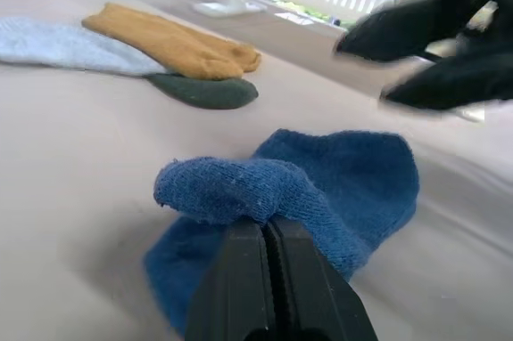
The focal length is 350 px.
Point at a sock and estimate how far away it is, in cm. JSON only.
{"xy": [198, 55], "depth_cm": 30.2}
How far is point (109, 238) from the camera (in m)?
0.148
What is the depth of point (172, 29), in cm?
34.5
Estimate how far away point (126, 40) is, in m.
0.306
